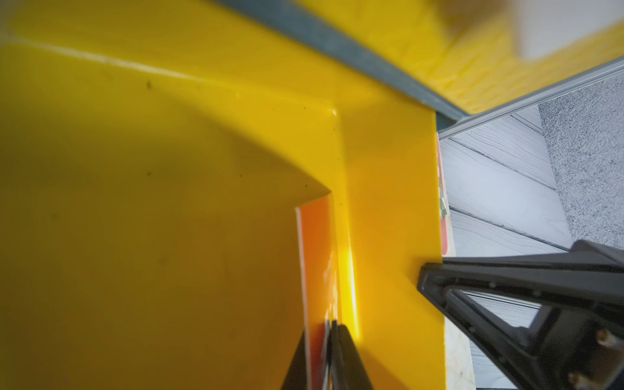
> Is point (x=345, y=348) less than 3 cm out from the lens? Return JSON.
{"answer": false}
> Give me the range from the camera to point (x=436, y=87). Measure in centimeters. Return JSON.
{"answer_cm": 7.4}
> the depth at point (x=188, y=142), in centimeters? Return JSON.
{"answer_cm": 8.1}
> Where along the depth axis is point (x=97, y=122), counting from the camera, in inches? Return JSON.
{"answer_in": 2.6}
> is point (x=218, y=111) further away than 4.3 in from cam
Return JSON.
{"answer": false}
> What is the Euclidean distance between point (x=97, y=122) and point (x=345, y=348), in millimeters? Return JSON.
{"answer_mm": 104}
